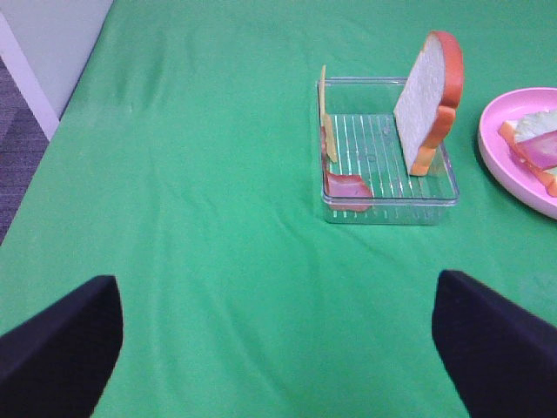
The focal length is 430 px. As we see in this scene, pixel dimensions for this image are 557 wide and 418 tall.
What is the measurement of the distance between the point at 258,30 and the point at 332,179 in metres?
0.333

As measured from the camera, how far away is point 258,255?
0.434 m

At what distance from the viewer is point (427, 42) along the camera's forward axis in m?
0.463

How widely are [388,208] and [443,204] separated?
52mm

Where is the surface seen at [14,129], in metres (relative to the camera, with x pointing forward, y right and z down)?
(1.505, -0.911, -0.210)

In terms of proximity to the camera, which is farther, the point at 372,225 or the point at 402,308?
the point at 372,225

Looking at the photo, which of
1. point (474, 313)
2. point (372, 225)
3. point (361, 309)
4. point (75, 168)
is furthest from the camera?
point (75, 168)

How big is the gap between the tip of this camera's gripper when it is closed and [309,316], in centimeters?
28.9

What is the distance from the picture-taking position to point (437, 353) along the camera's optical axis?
0.375m

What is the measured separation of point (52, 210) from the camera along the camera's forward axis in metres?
0.469

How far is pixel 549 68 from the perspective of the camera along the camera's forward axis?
62.8 centimetres

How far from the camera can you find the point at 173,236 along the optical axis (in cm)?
44.8

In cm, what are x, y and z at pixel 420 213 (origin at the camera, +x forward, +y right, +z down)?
(44.8, 15.0, 2.5)

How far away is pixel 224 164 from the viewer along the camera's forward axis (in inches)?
20.18

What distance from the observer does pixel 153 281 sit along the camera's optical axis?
417mm

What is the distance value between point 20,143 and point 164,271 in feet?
4.277

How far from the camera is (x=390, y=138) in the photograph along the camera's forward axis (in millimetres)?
538

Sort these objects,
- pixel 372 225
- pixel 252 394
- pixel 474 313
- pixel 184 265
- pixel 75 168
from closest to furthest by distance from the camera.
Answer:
1. pixel 474 313
2. pixel 252 394
3. pixel 184 265
4. pixel 372 225
5. pixel 75 168

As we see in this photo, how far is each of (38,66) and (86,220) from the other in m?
0.216

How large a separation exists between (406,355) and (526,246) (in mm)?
180

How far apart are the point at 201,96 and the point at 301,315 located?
0.337 m

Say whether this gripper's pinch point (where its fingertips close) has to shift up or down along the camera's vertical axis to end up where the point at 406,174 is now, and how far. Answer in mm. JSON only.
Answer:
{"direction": "up", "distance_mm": 49}

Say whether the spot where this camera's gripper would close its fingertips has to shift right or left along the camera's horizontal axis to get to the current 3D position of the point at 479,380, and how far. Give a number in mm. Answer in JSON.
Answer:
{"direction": "right", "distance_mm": 46}

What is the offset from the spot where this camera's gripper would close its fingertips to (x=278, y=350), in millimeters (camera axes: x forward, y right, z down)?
(256, 2, 108)

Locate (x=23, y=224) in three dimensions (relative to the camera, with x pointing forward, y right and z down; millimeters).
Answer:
(458, -268, 36)

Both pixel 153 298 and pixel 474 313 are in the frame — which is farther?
pixel 153 298
